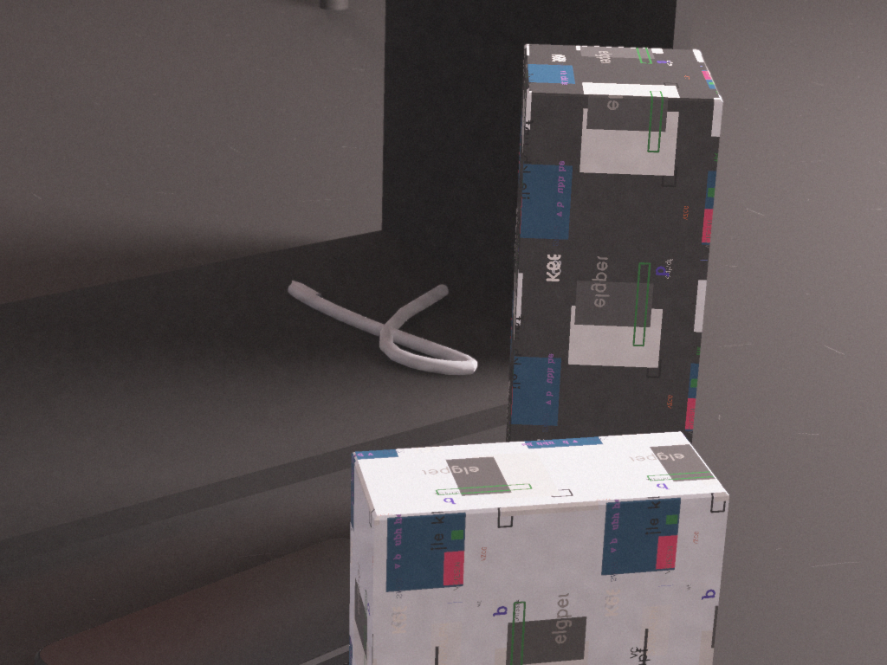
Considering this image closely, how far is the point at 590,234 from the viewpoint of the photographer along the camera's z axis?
64.1 cm

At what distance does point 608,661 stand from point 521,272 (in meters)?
0.232

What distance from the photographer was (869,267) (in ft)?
3.469

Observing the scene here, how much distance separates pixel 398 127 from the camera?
1.025 metres

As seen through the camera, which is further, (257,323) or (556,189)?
(257,323)

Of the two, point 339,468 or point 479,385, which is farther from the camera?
point 479,385

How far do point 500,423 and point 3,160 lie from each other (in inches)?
20.54

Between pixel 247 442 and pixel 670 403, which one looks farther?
pixel 247 442

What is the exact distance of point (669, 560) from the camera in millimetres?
432

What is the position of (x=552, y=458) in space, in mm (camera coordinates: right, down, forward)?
(27, 32, 443)

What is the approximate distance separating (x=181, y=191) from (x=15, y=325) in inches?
10.59

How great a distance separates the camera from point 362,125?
4.320 ft

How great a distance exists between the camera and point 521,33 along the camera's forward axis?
2.989 feet

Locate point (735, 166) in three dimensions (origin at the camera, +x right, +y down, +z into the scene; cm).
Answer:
(20.6, -11.7, 124.5)

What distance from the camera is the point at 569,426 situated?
2.200ft

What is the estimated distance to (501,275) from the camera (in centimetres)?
96.8

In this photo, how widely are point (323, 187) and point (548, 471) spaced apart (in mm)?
754

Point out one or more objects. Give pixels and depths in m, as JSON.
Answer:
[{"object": "box", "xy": [611, 241], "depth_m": 0.642}]
